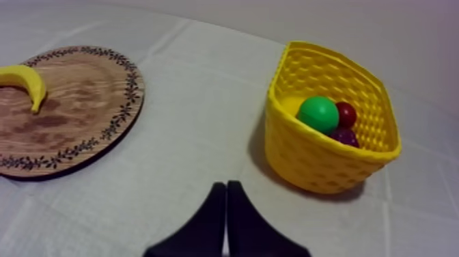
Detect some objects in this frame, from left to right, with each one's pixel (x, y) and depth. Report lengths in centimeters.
yellow banana: [25, 76]; 32.4 cm
round wooden board: [95, 94]; 36.7 cm
yellow plastic basket: [308, 159]; 27.8 cm
green ball: [320, 113]; 36.9 cm
purple grape bunch: [345, 136]; 34.3 cm
red ball: [348, 114]; 40.0 cm

